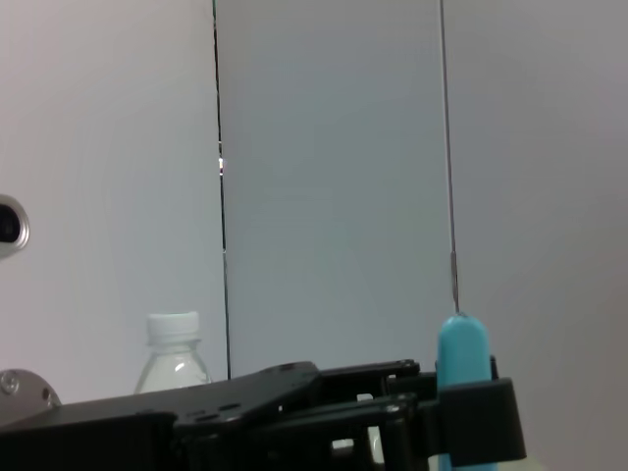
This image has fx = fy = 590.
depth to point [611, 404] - 46 centimeters
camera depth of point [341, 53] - 69 centimeters
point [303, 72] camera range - 74 centimeters
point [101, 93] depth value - 76 centimeters
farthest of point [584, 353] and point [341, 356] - point [341, 356]
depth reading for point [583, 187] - 48 centimeters
